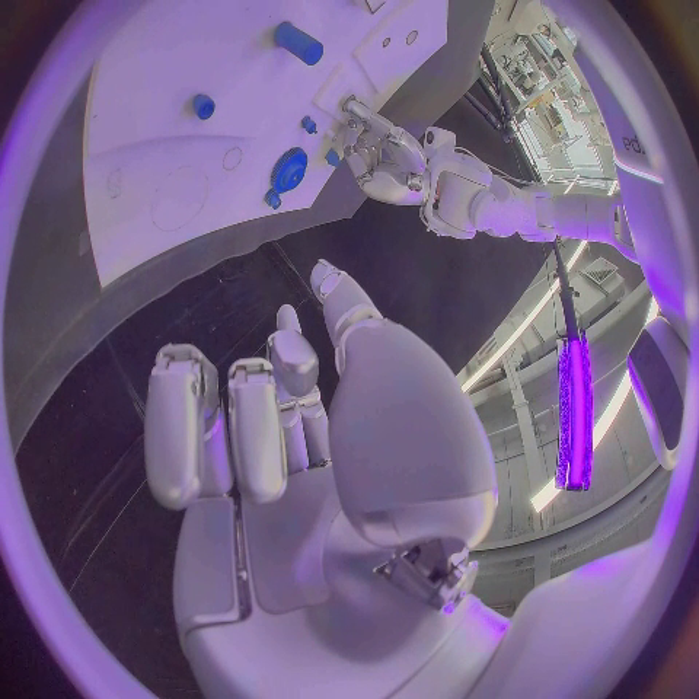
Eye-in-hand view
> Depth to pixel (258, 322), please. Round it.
I'd estimate 81 cm.
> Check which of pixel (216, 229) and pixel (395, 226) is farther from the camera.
Pixel (395, 226), by depth.
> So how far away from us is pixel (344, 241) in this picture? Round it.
Looks like 94 cm.
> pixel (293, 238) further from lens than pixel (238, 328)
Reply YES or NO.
YES
